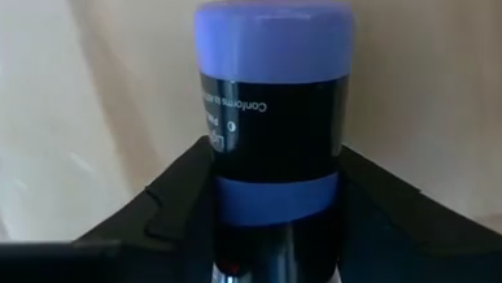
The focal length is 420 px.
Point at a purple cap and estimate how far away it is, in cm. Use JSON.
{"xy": [271, 40], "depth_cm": 7.6}
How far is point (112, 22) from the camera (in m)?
0.110
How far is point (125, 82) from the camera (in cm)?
11.3
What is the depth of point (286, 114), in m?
0.079
